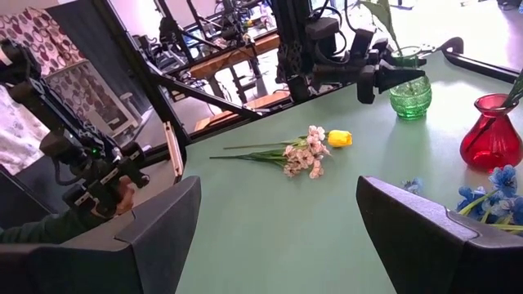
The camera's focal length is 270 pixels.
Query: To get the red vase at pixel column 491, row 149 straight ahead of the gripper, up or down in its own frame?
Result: down
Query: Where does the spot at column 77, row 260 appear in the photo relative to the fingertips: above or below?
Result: below
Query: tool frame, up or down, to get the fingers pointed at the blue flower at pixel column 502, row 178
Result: down
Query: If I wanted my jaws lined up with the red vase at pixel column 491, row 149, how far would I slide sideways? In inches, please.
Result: right: 11.9 in
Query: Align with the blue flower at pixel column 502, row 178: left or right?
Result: right
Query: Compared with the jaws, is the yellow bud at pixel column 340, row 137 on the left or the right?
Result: right
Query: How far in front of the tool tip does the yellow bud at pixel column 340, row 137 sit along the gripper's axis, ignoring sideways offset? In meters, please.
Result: about 0.396 m
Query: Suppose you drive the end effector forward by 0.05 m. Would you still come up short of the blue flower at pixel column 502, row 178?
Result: yep
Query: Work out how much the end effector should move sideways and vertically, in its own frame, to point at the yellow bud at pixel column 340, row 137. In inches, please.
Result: right: 5.7 in, down: 4.5 in
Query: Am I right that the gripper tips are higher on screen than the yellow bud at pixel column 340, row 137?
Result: nope
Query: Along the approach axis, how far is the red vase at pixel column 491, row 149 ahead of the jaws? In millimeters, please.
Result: about 237 mm
